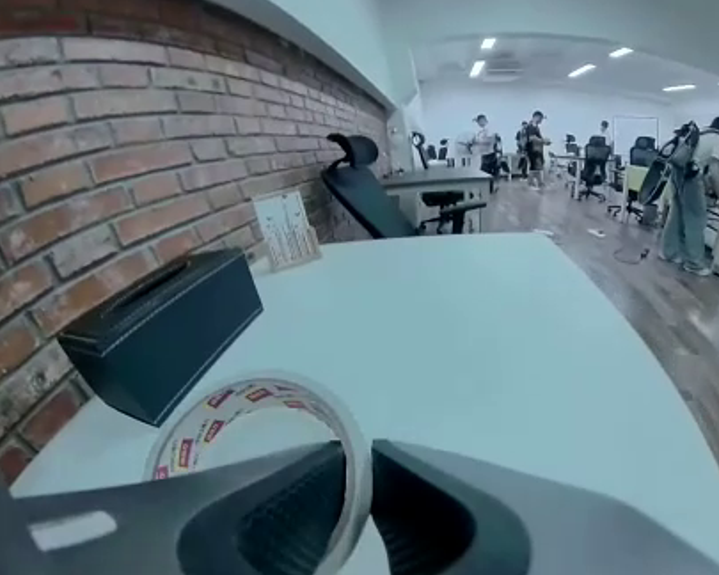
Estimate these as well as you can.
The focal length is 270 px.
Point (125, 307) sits 8.0 inches from the camera.
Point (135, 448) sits 6.7 inches from the camera.
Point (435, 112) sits 189.5 inches from the camera.
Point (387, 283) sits 14.7 inches from the camera.
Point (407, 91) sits 101.6 inches from the camera.
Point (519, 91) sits 159.5 inches from the camera.
